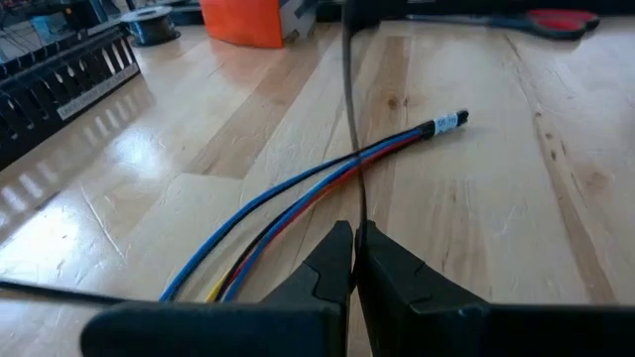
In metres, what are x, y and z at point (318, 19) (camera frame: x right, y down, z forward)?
(-0.001, -0.219, 0.434)

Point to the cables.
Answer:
(312, 193)

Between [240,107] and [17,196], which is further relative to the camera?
[240,107]

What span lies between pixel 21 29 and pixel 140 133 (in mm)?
3669

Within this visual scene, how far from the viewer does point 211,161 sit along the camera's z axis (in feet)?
0.700

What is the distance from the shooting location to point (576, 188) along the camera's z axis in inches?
6.53

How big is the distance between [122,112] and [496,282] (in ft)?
1.005

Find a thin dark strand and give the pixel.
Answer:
(349,118)

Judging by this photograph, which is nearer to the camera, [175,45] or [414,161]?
[414,161]

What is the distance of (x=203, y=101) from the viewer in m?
0.284

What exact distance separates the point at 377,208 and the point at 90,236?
153mm

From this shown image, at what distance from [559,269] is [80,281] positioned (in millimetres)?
213

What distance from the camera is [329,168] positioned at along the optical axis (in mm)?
197

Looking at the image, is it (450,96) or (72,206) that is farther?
(450,96)

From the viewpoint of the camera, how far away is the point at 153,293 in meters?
0.141

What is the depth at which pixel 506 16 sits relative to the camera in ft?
1.200

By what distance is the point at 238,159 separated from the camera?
0.698 ft

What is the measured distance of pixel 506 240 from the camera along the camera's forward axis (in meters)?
0.146

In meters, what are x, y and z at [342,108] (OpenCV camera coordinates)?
(0.018, -0.057, 0.251)
